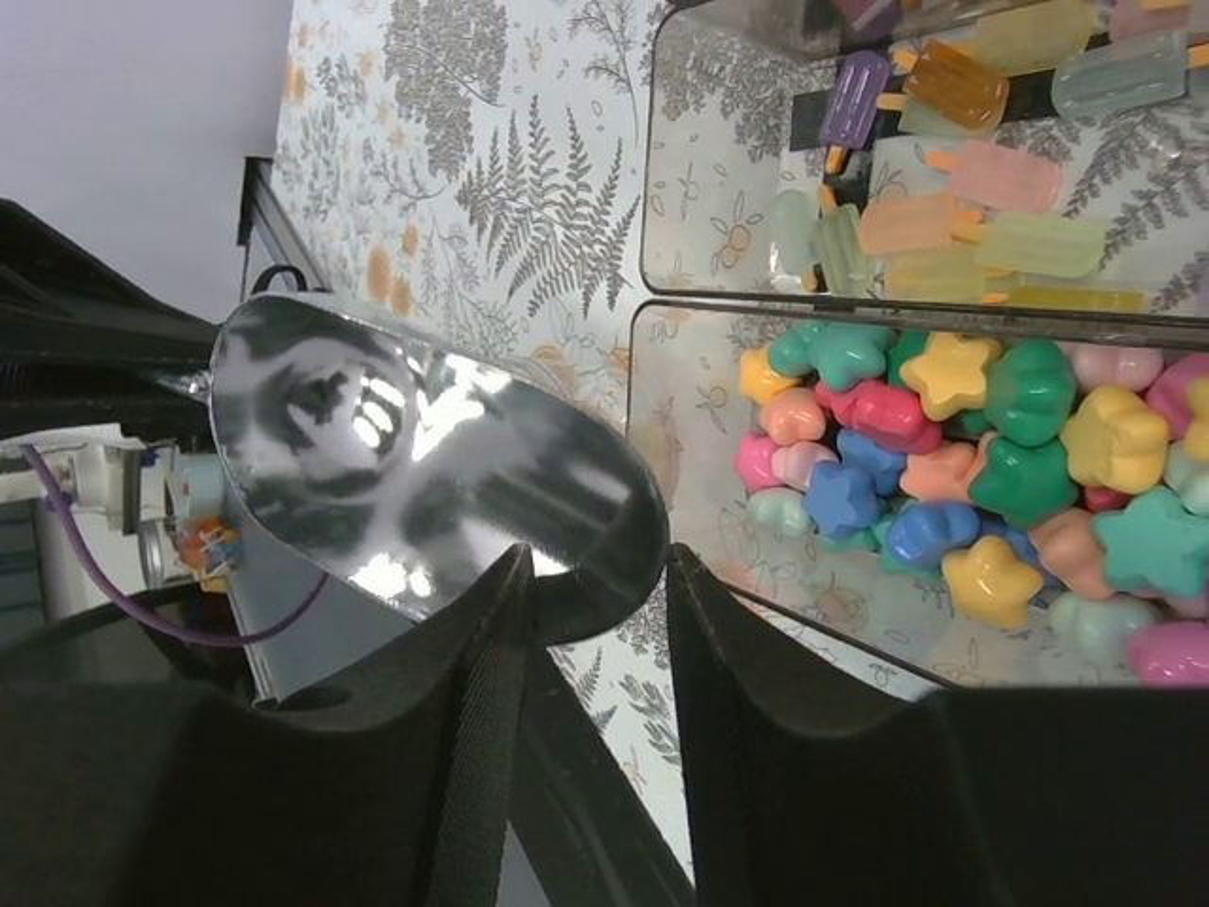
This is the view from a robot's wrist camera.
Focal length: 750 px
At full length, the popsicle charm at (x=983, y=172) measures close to 3.7 cm.
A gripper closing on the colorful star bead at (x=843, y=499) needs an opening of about 2.1 cm.
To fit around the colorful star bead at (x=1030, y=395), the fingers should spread 2.1 cm.
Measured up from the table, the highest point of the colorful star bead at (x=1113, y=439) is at 3.3 cm.
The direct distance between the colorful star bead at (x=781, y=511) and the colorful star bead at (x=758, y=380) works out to 4.4 cm.
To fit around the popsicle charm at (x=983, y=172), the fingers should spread 1.5 cm.
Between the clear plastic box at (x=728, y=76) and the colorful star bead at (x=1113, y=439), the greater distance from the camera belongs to the clear plastic box.
